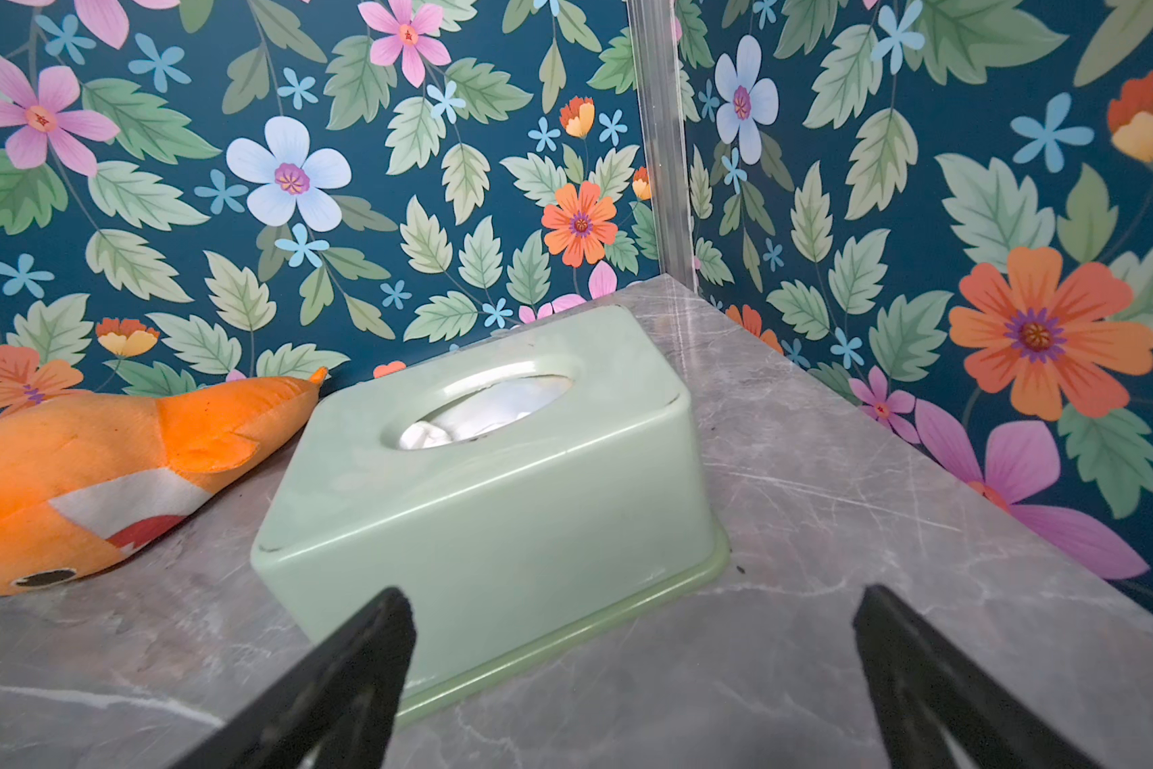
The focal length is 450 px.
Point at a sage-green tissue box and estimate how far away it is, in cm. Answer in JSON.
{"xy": [498, 464], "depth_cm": 17.4}
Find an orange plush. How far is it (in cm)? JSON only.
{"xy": [92, 477], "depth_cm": 26.3}
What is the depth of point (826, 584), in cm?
22.0
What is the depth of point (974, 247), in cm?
24.5
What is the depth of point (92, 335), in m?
0.377
